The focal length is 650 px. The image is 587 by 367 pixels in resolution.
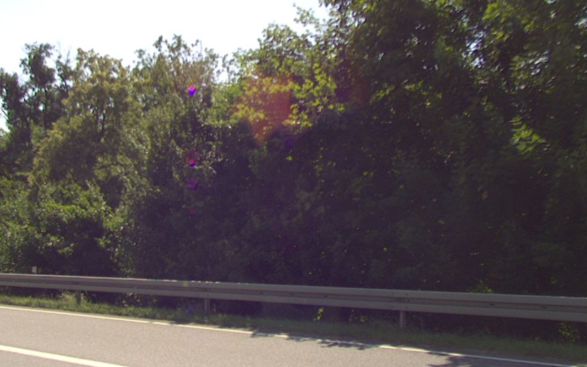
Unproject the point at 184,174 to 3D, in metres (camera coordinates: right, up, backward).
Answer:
(-2.54, 0.21, -14.99)

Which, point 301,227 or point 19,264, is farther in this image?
point 19,264

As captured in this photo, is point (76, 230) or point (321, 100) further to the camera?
point (76, 230)

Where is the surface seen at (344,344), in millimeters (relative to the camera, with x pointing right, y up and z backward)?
(722, -2296, -9644)

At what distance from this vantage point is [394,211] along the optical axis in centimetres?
1449

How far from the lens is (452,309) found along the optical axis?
988cm

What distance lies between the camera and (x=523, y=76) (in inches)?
472

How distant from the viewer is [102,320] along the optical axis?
41.8 ft

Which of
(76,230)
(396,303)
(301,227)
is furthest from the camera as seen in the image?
(76,230)

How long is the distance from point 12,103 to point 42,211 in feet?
67.0

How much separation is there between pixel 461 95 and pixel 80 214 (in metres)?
11.2

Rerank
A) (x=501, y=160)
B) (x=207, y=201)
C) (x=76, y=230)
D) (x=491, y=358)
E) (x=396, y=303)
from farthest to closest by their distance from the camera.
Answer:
(x=76, y=230)
(x=207, y=201)
(x=501, y=160)
(x=396, y=303)
(x=491, y=358)

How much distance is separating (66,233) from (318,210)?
1072cm

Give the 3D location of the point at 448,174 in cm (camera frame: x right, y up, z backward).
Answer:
(299, 14, -1359)

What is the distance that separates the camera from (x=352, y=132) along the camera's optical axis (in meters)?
13.8

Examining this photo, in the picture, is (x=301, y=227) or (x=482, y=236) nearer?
(x=482, y=236)

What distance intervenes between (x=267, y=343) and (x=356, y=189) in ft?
13.4

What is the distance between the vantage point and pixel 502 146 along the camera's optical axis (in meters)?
12.5

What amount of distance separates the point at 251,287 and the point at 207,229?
10.8ft

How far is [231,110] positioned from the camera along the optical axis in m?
15.4

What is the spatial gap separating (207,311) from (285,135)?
3.83m

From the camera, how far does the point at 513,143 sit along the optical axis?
10897 mm

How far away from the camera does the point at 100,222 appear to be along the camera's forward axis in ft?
61.7
